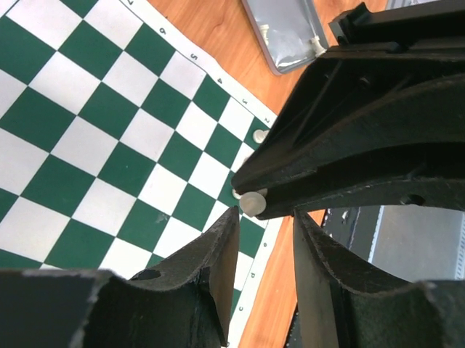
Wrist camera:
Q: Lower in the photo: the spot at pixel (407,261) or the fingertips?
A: the spot at pixel (407,261)
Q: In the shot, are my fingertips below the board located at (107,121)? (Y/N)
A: Y
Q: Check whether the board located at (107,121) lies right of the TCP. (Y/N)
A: N
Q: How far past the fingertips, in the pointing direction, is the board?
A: 125 mm
